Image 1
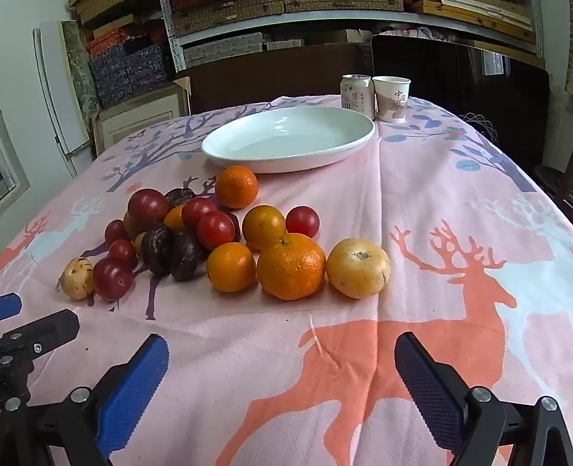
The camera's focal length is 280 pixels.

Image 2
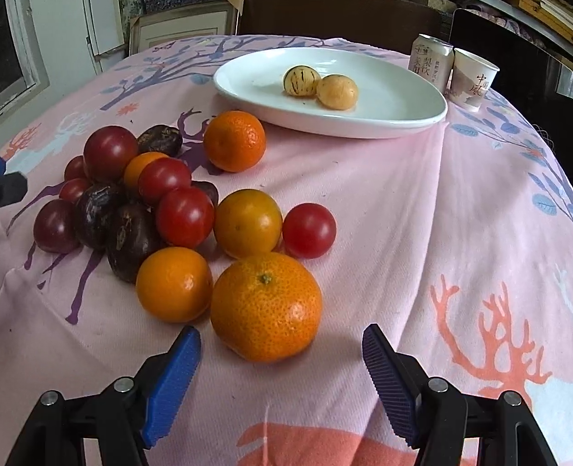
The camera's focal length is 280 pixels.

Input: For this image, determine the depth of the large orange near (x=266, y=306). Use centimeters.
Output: 9.7
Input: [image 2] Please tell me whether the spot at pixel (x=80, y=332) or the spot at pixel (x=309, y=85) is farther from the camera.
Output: spot at pixel (x=309, y=85)
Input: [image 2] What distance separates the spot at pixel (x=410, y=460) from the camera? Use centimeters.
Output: 8.3
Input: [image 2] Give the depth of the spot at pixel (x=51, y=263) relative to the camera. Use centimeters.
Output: 14.8
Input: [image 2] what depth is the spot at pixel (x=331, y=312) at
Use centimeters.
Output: 13.2
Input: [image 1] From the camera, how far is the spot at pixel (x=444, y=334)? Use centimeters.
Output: 15.0
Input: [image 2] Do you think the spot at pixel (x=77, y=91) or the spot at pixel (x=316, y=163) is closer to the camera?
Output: spot at pixel (x=316, y=163)
